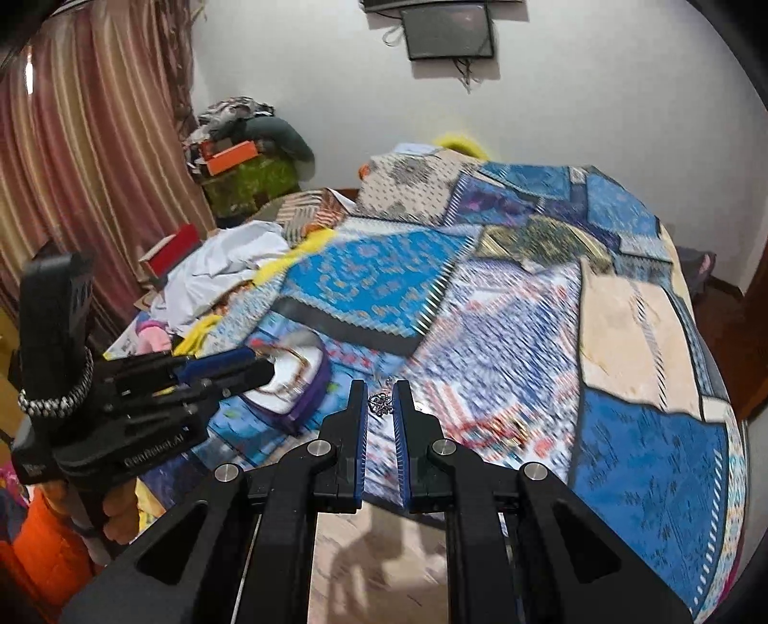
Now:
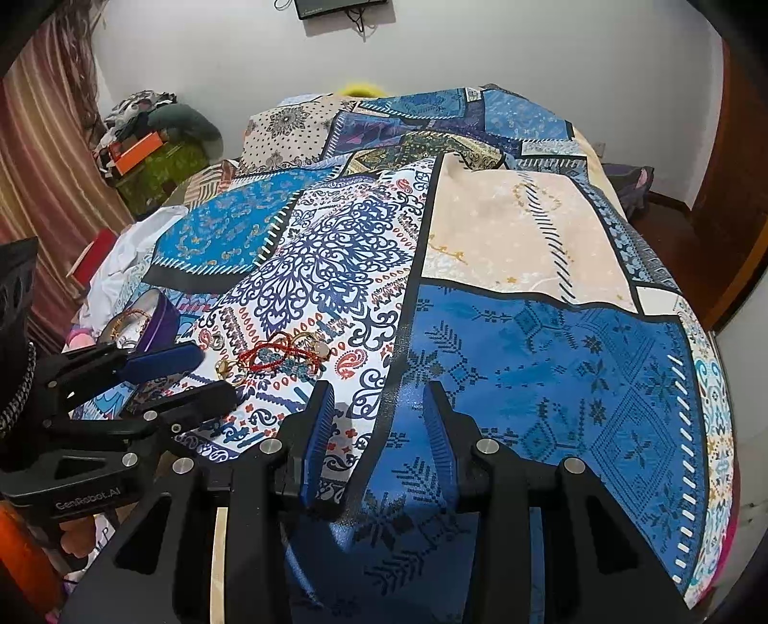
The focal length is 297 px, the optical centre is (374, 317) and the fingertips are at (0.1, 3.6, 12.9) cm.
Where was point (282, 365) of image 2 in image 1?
[491, 443]
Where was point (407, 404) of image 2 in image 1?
[583, 480]
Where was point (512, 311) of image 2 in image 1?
[635, 415]
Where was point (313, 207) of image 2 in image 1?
[469, 286]
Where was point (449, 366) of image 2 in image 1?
[604, 453]
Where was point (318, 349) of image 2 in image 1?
[522, 434]
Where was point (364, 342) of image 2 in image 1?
[553, 432]
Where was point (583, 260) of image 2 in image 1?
[673, 374]
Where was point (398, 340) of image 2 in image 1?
[575, 433]
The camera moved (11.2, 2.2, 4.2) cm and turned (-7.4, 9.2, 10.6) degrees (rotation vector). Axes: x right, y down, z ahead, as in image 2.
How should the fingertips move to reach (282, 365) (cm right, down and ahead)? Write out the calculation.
Match in image 1: (491, 443)
Lens distortion: too large to triangulate
Estimated depth ≈ 15.4 cm
Right of the camera ≈ -5.0 cm
Down from the camera ≈ 2.6 cm
From the fingertips = (right, down, depth) − fingertips = (-5.0, 2.6, 15.4) − (0.1, 3.6, 12.9) = (-5.1, -1.0, 2.5) cm
Between the fingers? no
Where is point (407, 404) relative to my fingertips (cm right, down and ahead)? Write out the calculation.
Match in image 1: (583, 480)
Lens distortion: too large to triangulate
Estimated depth ≈ 12.6 cm
Right of the camera = (x − centre x) × depth ÷ focal length = (407 − 374) × 12.6 ÷ 297 = 1.4 cm
Down from the camera = (y − centre y) × depth ÷ focal length = (404 − 317) × 12.6 ÷ 297 = 3.7 cm
From the fingertips = (right, down, depth) − fingertips = (1.4, 3.7, 12.6) − (0.1, 3.6, 12.9) = (1.3, 0.1, -0.3) cm
Between the fingers? yes
